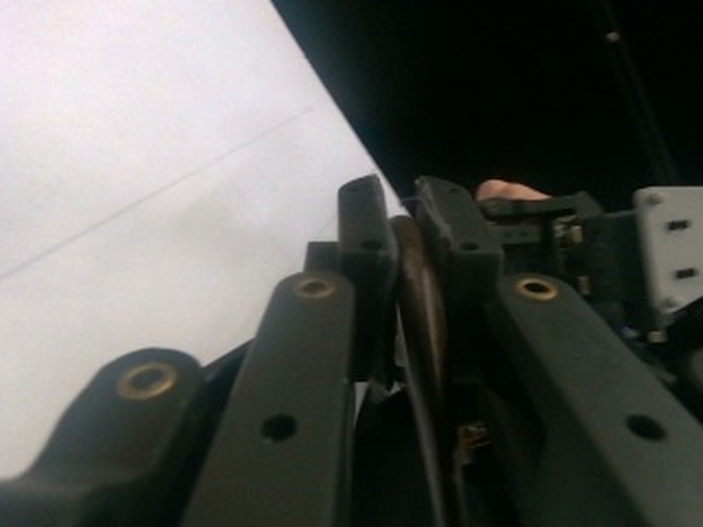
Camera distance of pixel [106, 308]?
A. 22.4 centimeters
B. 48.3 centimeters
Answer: A. 22.4 centimeters
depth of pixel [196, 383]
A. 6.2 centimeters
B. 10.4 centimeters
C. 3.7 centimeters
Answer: A. 6.2 centimeters
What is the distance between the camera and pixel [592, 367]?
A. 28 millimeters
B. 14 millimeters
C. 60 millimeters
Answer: C. 60 millimeters
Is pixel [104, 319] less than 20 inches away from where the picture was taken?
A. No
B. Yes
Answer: B. Yes
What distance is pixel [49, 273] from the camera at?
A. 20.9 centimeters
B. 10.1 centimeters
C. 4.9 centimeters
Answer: A. 20.9 centimeters
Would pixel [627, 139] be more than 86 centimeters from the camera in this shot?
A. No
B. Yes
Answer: B. Yes
